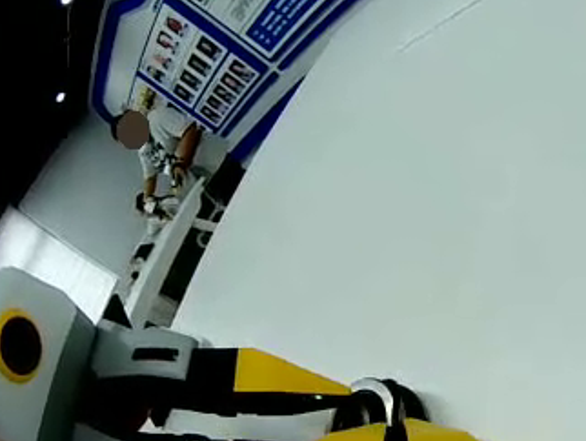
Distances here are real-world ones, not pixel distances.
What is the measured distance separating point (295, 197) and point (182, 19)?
2885 millimetres

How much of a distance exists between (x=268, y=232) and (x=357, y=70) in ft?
0.951

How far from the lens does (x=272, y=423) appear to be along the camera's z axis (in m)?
0.219

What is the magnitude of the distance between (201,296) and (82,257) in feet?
14.335

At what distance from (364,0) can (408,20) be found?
1.885 metres

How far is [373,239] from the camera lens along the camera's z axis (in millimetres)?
236

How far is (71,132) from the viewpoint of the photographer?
13.999ft

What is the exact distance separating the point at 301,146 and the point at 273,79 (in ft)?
8.434

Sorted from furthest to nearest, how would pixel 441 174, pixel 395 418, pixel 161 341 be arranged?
1. pixel 441 174
2. pixel 161 341
3. pixel 395 418

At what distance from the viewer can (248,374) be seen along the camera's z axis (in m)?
0.144

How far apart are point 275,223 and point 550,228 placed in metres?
0.328

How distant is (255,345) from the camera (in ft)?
0.984

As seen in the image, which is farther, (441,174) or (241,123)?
(241,123)

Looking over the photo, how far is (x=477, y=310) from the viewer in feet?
0.451

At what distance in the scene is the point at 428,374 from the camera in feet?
0.462

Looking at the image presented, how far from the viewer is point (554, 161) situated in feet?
0.464

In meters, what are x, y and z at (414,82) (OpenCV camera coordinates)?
(0.108, -0.131, 0.335)

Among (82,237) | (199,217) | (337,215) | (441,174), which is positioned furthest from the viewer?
(82,237)

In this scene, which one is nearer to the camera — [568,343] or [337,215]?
[568,343]

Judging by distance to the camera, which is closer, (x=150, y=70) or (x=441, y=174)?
(x=441, y=174)

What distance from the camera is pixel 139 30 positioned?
292.6 cm

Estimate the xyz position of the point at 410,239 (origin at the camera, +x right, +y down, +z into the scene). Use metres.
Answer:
(0.064, 0.010, 0.203)

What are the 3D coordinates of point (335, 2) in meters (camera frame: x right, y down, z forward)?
(0.189, -1.359, 2.142)
